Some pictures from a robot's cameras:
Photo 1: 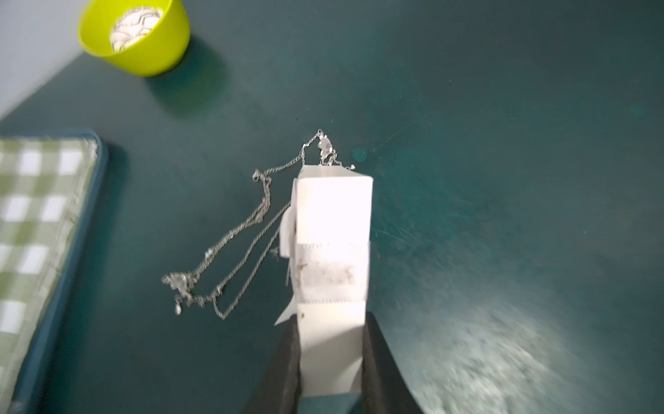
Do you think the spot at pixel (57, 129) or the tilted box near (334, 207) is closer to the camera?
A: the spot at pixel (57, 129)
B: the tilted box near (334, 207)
B
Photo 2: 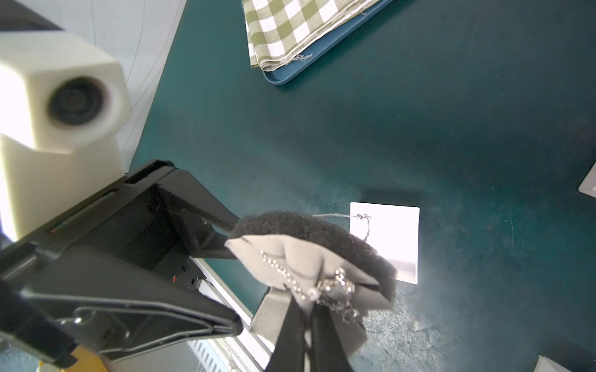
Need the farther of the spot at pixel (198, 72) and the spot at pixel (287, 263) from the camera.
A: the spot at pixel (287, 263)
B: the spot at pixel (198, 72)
B
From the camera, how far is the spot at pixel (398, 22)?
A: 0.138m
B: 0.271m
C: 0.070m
B
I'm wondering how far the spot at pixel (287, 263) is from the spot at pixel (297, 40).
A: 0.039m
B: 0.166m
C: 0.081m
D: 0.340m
D
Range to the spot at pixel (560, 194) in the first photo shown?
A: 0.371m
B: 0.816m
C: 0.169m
C
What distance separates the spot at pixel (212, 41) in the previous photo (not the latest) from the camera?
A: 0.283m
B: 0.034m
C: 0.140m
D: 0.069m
A
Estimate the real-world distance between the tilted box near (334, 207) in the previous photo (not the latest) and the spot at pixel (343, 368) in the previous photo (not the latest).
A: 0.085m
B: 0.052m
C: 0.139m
B
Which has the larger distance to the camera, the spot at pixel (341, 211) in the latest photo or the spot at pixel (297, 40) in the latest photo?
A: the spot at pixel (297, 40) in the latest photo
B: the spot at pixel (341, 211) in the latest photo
A
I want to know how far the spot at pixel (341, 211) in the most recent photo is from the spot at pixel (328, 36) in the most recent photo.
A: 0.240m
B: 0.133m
A
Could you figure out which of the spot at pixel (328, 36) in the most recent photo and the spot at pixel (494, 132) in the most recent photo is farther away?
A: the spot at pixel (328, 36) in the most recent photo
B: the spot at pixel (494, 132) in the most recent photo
A
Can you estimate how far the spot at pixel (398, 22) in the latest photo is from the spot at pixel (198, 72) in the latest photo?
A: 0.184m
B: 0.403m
B
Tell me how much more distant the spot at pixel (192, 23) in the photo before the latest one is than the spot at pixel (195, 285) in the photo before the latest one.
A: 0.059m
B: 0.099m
B
